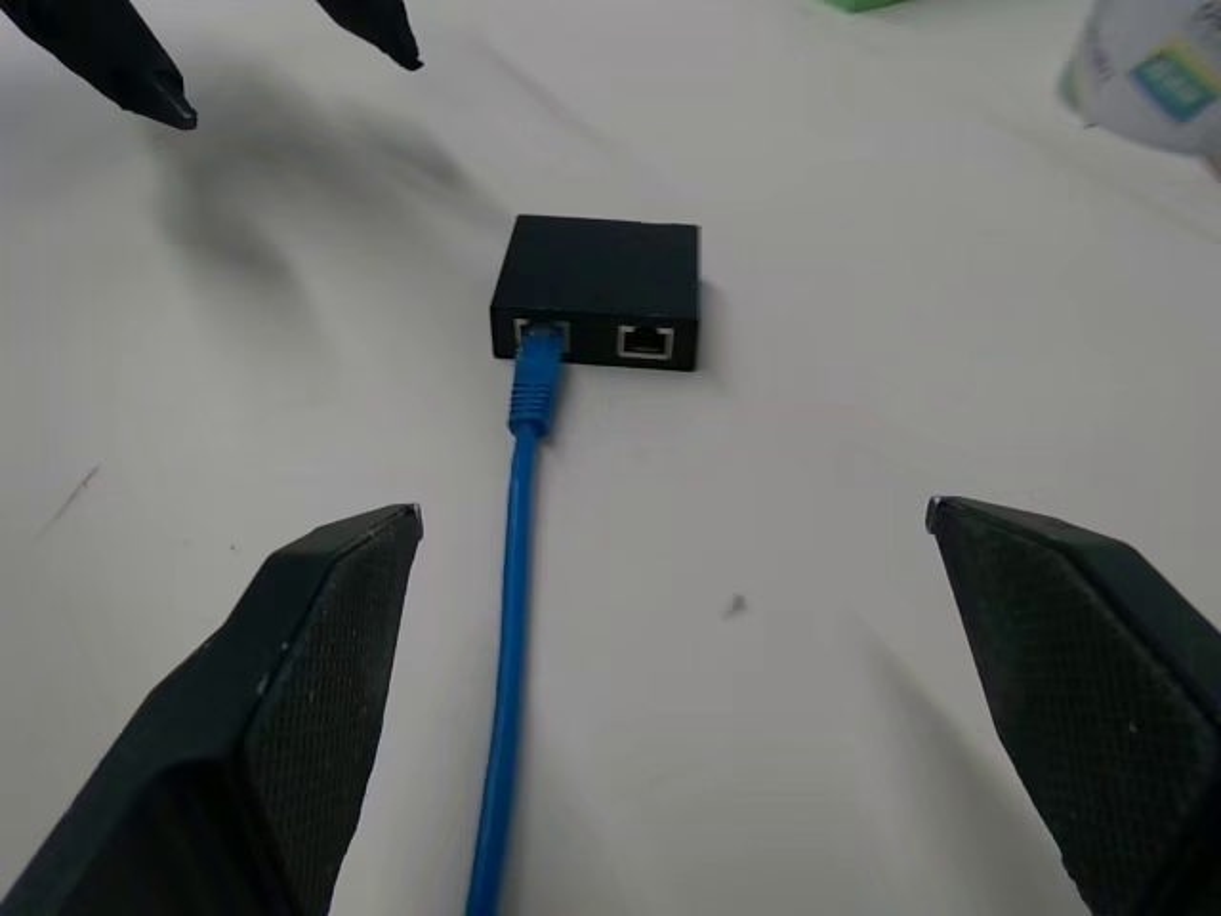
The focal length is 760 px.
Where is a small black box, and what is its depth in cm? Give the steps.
Position in the image: (617, 285)
Edge pixels: (498, 285), (700, 299)
Apparent size = sqrt((700 - 498)^2 + (299 - 285)^2) = 202 px
Real size: about 5.3 cm
Depth = focal length * real size / apparent size = 760 * 5.3 / 202 = 19.9 cm
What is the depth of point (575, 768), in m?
0.136
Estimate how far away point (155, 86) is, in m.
0.207
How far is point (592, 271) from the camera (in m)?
0.205
